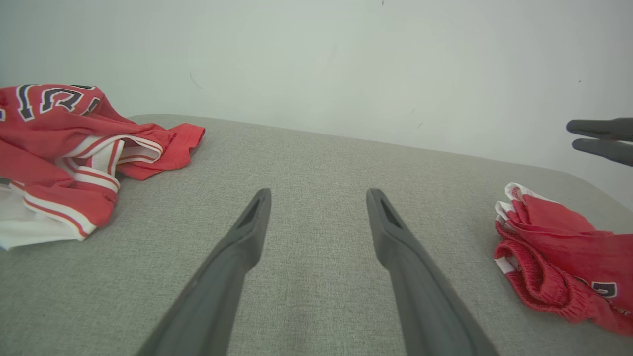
1. Does point (x=412, y=131) sit beyond the 30 cm mark from the camera?
A: Yes
B: No
A
2. Of point (x=514, y=55) and point (x=474, y=189), which lies nearer to the camera?
A: point (x=514, y=55)
B: point (x=474, y=189)
B
3. If I'm looking through this camera, how far away is point (x=63, y=274)?
A: 48.6 cm
B: 29.2 cm
C: 17.6 cm
D: 80.8 cm
C
4. From the camera's point of view, which is nearer: point (x=435, y=39) or point (x=98, y=110)?
A: point (x=98, y=110)
B: point (x=435, y=39)
A
5. Determine the distance from point (x=63, y=274) to point (x=514, y=55).
A: 49.2 cm
B: 83.9 cm
C: 143.1 cm
D: 28.9 cm
B
6. Would you say point (x=140, y=83) lies more than 20 cm from where the camera is?
A: Yes
B: No
A
